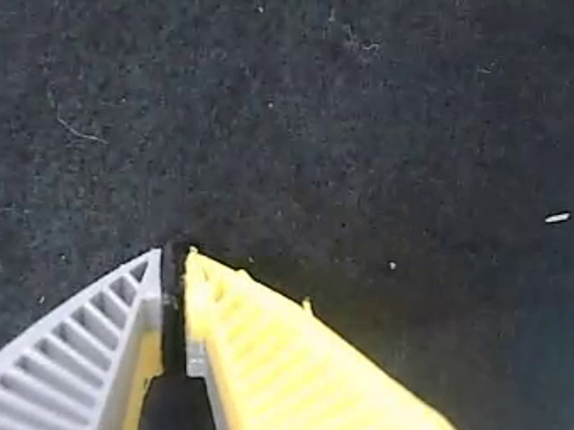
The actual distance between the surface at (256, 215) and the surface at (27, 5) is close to 0.059 meters.
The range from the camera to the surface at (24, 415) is 0.094 meters.
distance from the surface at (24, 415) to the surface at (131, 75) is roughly 0.071 meters
